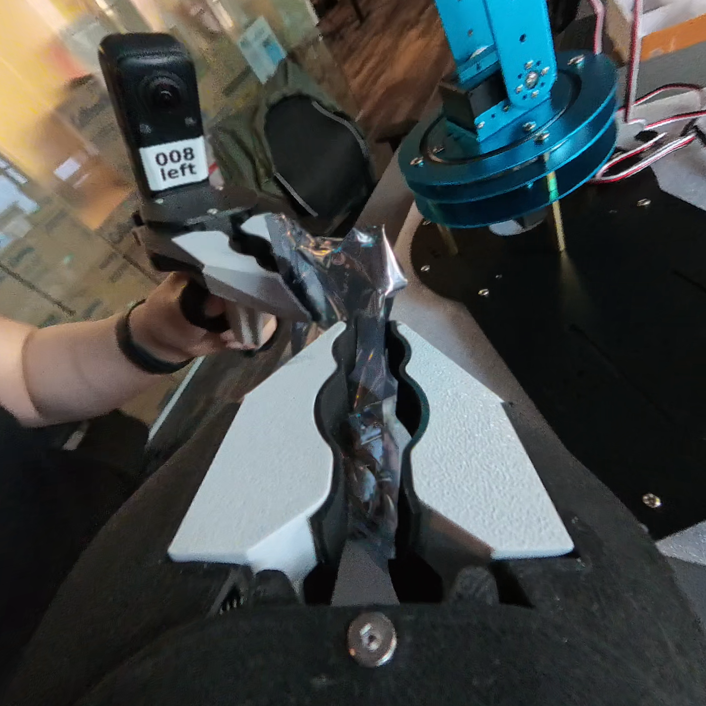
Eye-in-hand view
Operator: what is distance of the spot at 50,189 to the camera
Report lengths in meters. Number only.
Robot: 2.007
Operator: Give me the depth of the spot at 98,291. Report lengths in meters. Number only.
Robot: 2.166
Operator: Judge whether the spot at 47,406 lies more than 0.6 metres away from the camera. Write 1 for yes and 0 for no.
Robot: 0
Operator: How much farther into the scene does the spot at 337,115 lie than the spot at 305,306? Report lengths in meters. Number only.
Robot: 1.441
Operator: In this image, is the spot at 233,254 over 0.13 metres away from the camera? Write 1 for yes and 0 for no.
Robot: 1
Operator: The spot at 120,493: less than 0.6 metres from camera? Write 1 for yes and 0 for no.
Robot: 1
